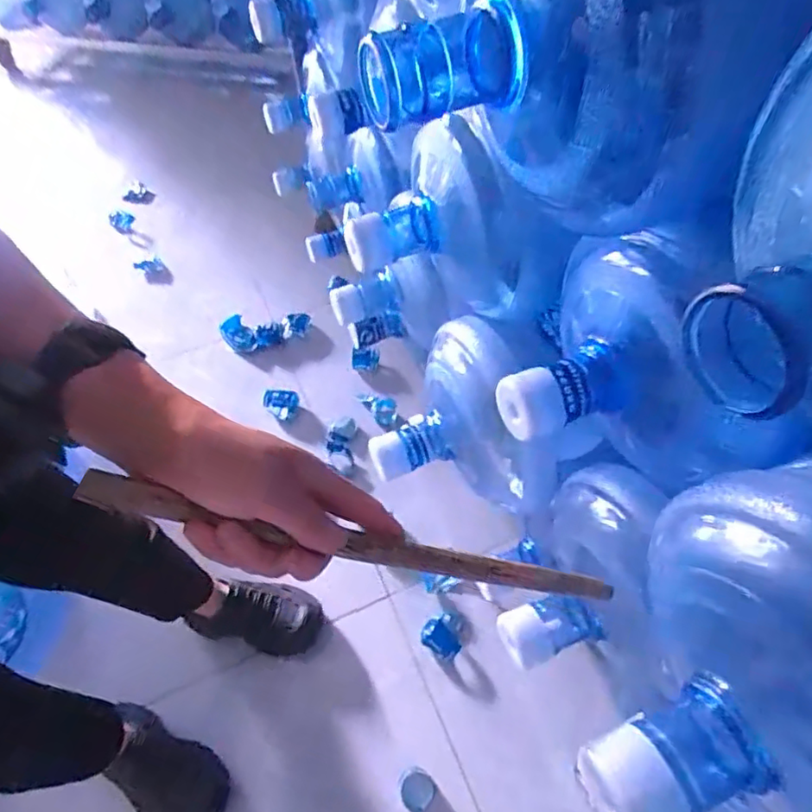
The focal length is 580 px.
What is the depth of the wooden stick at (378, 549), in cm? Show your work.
Edge pixels: (76, 485), (606, 598)
Actual span ~ 32.7 cm
Span in the image = sqrt((606 - 76)**2 + (598 - 485)**2) = 542 px
Distance = focal length * actual span / span in the image = 580 * 32.7 / 542 = 35.0 cm
